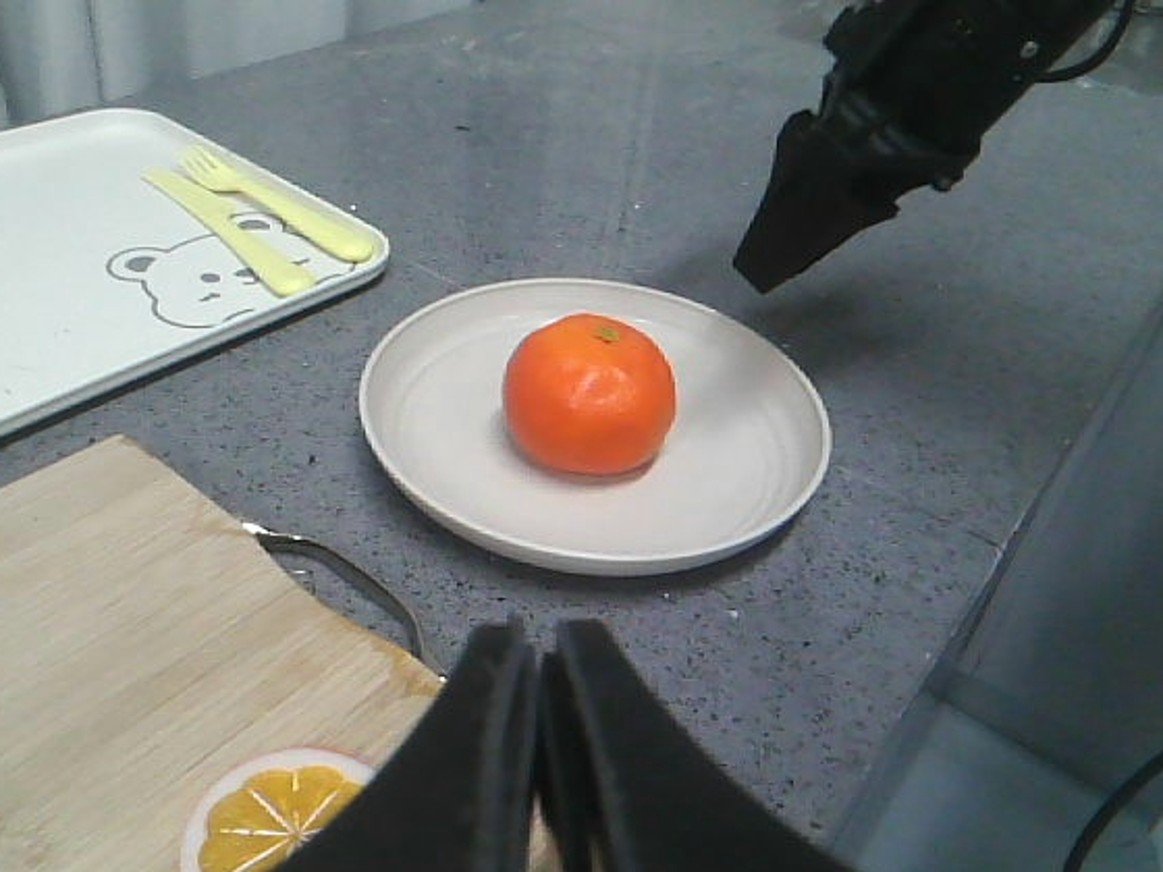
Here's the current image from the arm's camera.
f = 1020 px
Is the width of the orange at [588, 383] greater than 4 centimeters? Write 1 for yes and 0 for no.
1
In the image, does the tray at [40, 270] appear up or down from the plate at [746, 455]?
up
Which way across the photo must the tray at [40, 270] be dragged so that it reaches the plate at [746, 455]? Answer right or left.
right
